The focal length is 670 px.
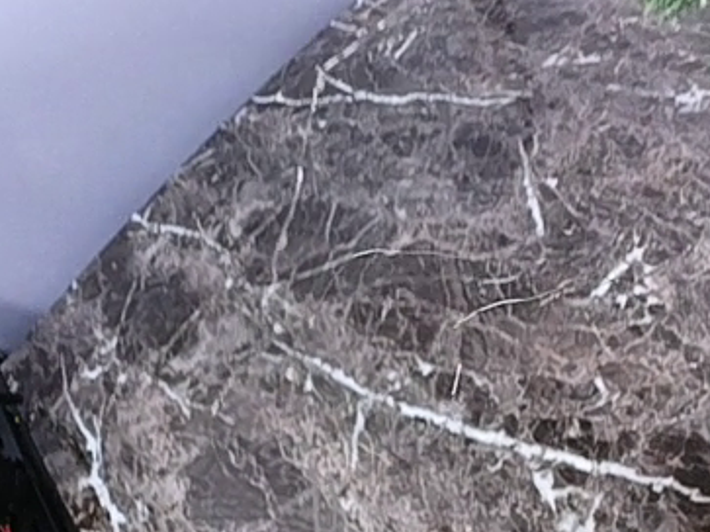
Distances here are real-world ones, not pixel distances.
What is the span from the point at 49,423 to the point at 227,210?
220 millimetres

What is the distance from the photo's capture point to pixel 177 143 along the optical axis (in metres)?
0.661

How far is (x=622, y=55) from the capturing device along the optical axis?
0.436 metres

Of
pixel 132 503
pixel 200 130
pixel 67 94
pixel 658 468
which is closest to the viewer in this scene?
pixel 658 468

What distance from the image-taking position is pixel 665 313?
305mm

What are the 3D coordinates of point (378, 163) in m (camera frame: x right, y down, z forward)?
(0.017, -0.074, 0.478)

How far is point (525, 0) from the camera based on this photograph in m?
0.533

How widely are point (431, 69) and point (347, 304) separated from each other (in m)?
0.227

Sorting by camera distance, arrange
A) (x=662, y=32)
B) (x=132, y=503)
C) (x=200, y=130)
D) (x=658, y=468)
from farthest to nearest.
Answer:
(x=200, y=130) > (x=662, y=32) > (x=132, y=503) > (x=658, y=468)

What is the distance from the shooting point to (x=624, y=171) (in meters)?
0.371

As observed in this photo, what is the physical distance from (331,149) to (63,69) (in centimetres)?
26.9

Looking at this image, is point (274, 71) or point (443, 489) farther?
point (274, 71)

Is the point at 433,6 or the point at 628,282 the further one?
the point at 433,6

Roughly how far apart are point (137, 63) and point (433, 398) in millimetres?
452

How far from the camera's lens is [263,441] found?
368mm

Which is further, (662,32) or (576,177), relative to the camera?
(662,32)

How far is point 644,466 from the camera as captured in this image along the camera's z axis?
264 mm

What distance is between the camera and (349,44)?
61.6cm

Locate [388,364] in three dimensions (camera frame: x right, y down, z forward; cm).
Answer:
(1.8, 5.4, 36.3)

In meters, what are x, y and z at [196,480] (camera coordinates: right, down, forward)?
(-0.093, 0.124, 0.370)

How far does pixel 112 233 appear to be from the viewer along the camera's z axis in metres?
0.648

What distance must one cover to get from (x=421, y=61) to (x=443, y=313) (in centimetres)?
26.0

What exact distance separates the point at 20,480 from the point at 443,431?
1.008 feet
